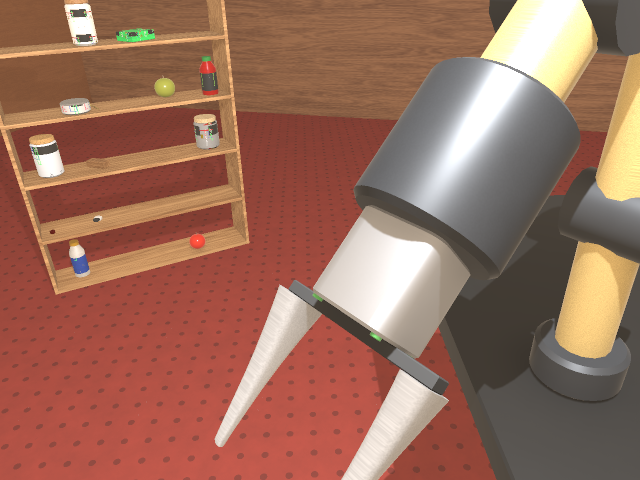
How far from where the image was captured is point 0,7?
334.0cm

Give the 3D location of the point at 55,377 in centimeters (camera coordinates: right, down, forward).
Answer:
(-73.4, 38.2, 140.4)

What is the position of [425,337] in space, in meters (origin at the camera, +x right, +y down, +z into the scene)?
(0.045, 0.041, 0.215)

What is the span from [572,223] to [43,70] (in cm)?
421.6

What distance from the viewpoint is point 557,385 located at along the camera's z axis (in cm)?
41.2

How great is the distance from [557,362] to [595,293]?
66 mm

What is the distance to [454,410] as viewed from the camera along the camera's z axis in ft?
4.161

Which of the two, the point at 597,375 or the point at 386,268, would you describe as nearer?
the point at 386,268

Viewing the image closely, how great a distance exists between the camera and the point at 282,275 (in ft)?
6.019

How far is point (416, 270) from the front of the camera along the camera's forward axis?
195mm

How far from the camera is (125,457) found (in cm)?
117.0

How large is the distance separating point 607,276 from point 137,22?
411.8cm

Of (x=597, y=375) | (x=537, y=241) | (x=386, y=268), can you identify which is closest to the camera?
(x=386, y=268)

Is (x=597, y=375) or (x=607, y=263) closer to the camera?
(x=607, y=263)

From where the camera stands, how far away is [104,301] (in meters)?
1.718

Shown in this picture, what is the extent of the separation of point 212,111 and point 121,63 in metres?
0.844

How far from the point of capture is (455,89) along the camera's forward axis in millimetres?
200

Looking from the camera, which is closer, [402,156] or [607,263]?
[402,156]

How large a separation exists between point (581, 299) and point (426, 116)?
0.260m

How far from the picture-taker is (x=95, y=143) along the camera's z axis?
3264mm

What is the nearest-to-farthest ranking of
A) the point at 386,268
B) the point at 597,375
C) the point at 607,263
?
the point at 386,268
the point at 607,263
the point at 597,375

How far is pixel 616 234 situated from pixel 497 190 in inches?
8.06

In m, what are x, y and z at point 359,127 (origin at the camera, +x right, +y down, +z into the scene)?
(0.268, -0.765, 3.437)
